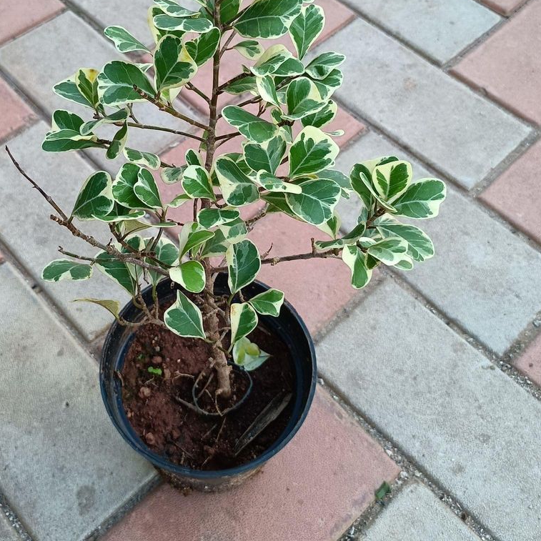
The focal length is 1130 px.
[request] What does the pot rim measure across?
Options: 0.210 metres | 0.122 metres
[reply] 0.122 metres
[request] Is the black plastic pot @ <295, 409>'s width under 0.1 metres?
Options: Yes | No
[reply] No
[request] Report the depth value at the potted plant @ <203, 264>.
Options: 0.654 metres | 0.420 metres | 0.269 metres | 1.019 metres
[reply] 0.654 metres
[request] Would you say the pot rim or the weathered paving stone @ <471, 260> is farther from the camera?
Options: the weathered paving stone | the pot rim
[reply] the weathered paving stone
